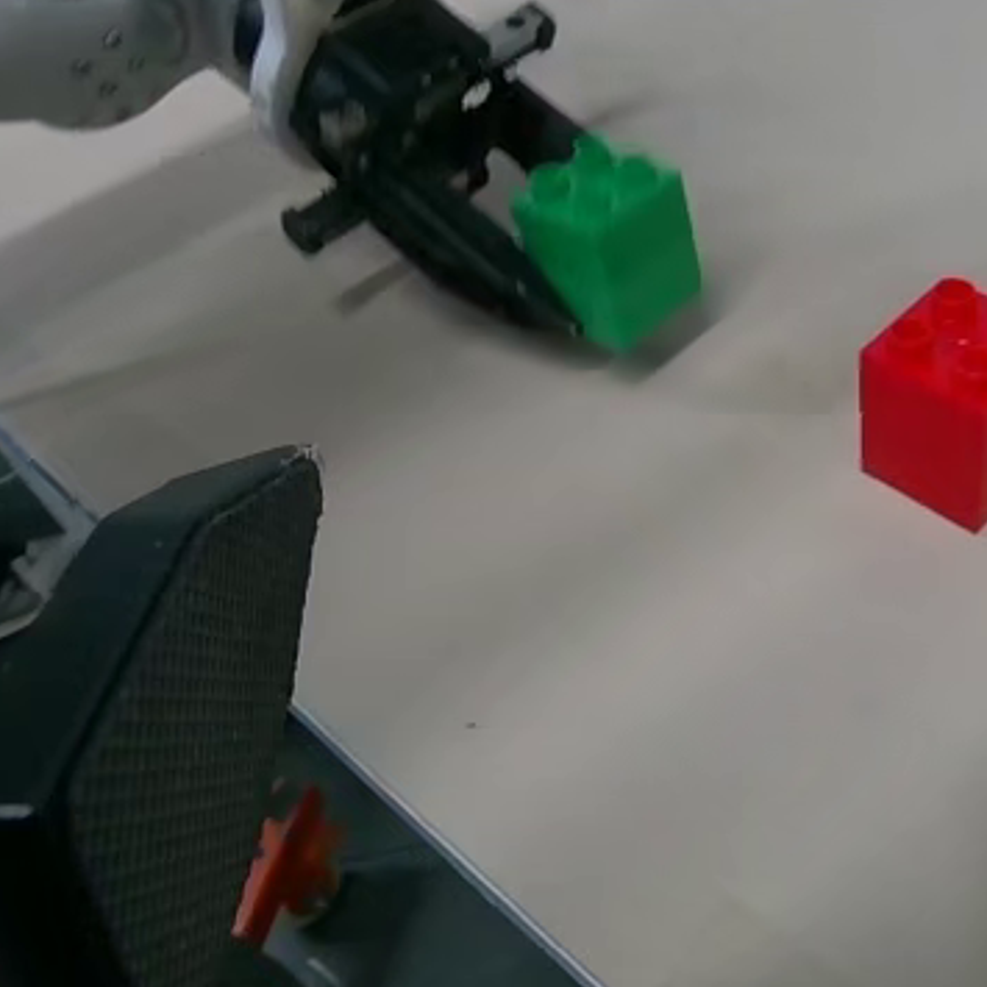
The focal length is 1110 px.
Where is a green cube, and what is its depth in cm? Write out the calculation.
Location: (604, 229)
Endpoints: (569, 166), (671, 312)
Size in the image = √((671 − 569)² + (312 − 166)²) = 178 px
Physical size ≈ 4.3 cm
Depth = focal length × physical size ÷ size in the image = 1110 × 4.3 ÷ 178 = 26.8 cm
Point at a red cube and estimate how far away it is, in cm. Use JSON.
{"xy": [957, 385], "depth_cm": 21.3}
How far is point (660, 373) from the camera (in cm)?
27.5
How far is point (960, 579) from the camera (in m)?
0.217
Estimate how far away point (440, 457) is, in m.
0.267
